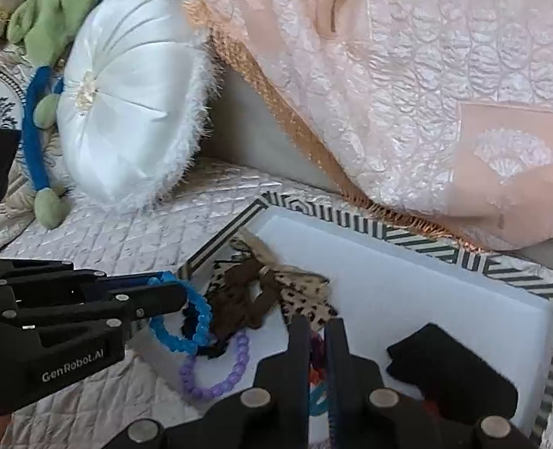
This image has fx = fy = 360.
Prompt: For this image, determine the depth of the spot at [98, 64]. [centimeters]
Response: The camera is 46.2cm from the spot at [98, 64].

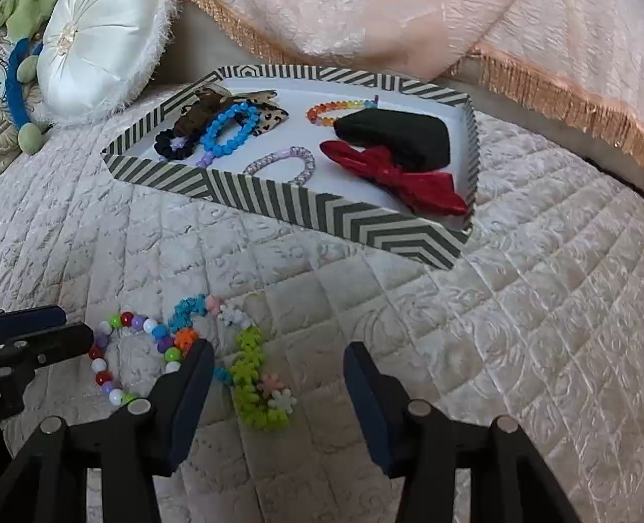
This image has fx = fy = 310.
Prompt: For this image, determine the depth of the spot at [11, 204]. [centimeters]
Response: The camera is 27.5cm from the spot at [11, 204].

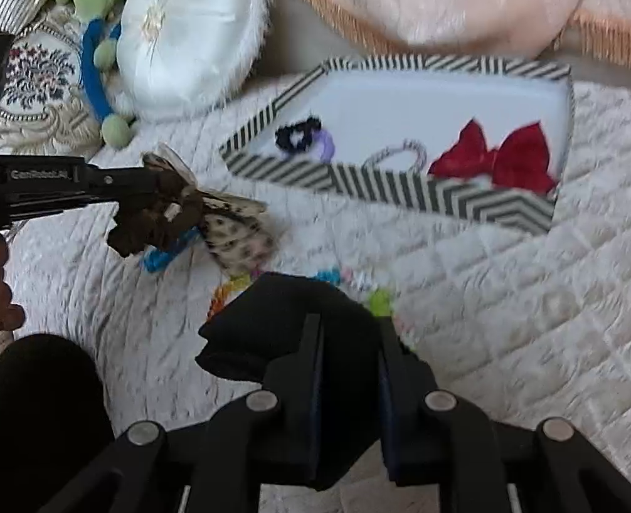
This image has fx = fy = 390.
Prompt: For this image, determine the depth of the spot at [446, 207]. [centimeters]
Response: The camera is 27.0cm from the spot at [446, 207].

